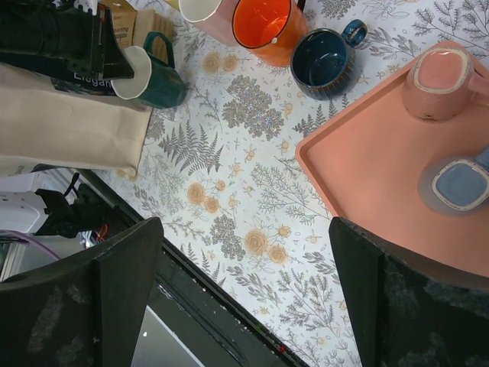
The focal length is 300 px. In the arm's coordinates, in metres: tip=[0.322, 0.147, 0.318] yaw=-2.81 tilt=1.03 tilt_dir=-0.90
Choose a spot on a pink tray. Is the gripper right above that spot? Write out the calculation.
Pink tray: pixel (364, 160)
Going straight down, the gripper lands at: (353, 212)
Error right in the image ≈ 0.019 m
Error up in the image ≈ 0.068 m
Image right, in the arm's axes = (cos(yaw), sin(yaw)) = (cos(-2.81), sin(-2.81)) = (-0.946, -0.326)
Image up, in the arm's axes = (-sin(yaw), cos(yaw)) = (0.326, -0.946)
Move = error right × image right + error up × image up = 0.019 × (-0.946, -0.326) + 0.068 × (0.326, -0.946) = (0.004, -0.071) m
Goal = tip + move = (0.322, 0.147) + (0.004, -0.071) = (0.326, 0.076) m
Distance to move = √(0.004² + (-0.071)²) = 0.071 m
Lined up (within 0.02 m)? 0.071 ≥ 0.02, so no
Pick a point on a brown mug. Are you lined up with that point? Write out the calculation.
Brown mug: pixel (444, 82)
Going straight down, the gripper lands at: (353, 212)
Error right in the image ≈ 0.106 m
Error up in the image ≈ 0.123 m
Image right, in the arm's axes = (cos(yaw), sin(yaw)) = (cos(-2.81), sin(-2.81)) = (-0.946, -0.326)
Image up, in the arm's axes = (-sin(yaw), cos(yaw)) = (0.326, -0.946)
Move = error right × image right + error up × image up = 0.106 × (-0.946, -0.326) + 0.123 × (0.326, -0.946) = (-0.060, -0.151) m
Goal = tip + move = (0.322, 0.147) + (-0.060, -0.151) = (0.262, -0.004) m
Distance to move = √((-0.060)² + (-0.151)²) = 0.162 m
Lined up (within 0.02 m)? 0.162 ≥ 0.02, so no
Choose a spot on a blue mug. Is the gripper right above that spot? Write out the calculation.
Blue mug: pixel (323, 57)
Going straight down, the gripper lands at: (353, 212)
Error right in the image ≈ -0.029 m
Error up in the image ≈ 0.223 m
Image right, in the arm's axes = (cos(yaw), sin(yaw)) = (cos(-2.81), sin(-2.81)) = (-0.946, -0.326)
Image up, in the arm's axes = (-sin(yaw), cos(yaw)) = (0.326, -0.946)
Move = error right × image right + error up × image up = -0.029 × (-0.946, -0.326) + 0.223 × (0.326, -0.946) = (0.100, -0.202) m
Goal = tip + move = (0.322, 0.147) + (0.100, -0.202) = (0.422, -0.055) m
Distance to move = √(0.100² + (-0.202)²) = 0.225 m
Lined up (within 0.02 m)? 0.225 ≥ 0.02, so no
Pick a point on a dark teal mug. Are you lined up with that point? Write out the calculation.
Dark teal mug: pixel (157, 84)
Going straight down, the gripper lands at: (353, 212)
Error right in the image ≈ -0.272 m
Error up in the image ≈ 0.203 m
Image right, in the arm's axes = (cos(yaw), sin(yaw)) = (cos(-2.81), sin(-2.81)) = (-0.946, -0.326)
Image up, in the arm's axes = (-sin(yaw), cos(yaw)) = (0.326, -0.946)
Move = error right × image right + error up × image up = -0.272 × (-0.946, -0.326) + 0.203 × (0.326, -0.946) = (0.323, -0.103) m
Goal = tip + move = (0.322, 0.147) + (0.323, -0.103) = (0.645, 0.044) m
Distance to move = √(0.323² + (-0.103)²) = 0.339 m
Lined up (within 0.02 m)? 0.339 ≥ 0.02, so no
